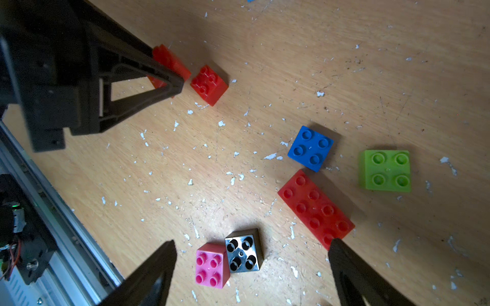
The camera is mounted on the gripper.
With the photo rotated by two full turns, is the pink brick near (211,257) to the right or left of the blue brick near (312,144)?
left
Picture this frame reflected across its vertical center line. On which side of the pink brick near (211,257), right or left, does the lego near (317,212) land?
left
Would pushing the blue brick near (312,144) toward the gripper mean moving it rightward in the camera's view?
no
